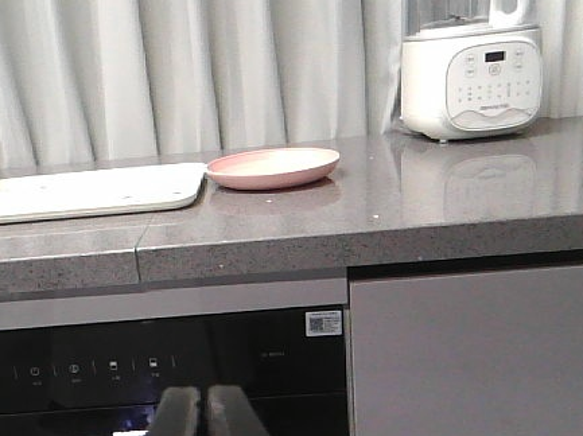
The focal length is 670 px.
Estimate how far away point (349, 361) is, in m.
0.789
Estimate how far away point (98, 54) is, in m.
1.316
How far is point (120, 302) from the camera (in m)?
0.767
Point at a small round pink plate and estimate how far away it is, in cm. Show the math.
Location: (272, 162)
Endpoints: (206, 168), (334, 168)
Span in pixels = 334 - 206 = 128 px
Actual span ≈ 20.0 cm
Depth = focal length * actual span / span in pixels = 670 * 20.0 / 128 = 104.7 cm
